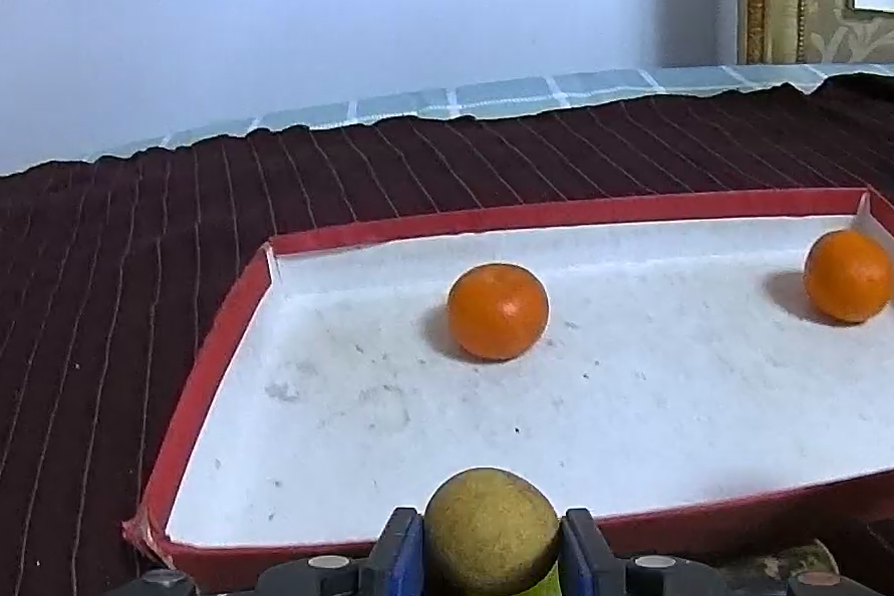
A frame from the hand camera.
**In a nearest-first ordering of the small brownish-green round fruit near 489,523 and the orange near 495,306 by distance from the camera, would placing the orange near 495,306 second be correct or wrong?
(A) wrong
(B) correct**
B

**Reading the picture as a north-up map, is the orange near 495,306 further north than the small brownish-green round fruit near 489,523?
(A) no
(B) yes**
B

